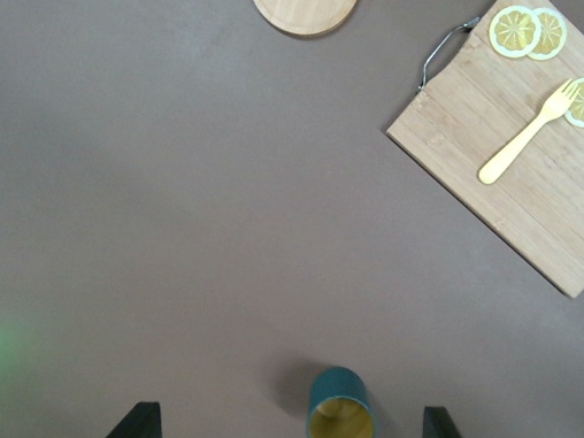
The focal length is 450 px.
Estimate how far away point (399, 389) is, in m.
0.614
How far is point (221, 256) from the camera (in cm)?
58.5
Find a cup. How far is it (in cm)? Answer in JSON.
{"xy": [342, 422], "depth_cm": 57.5}
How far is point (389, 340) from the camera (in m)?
0.603
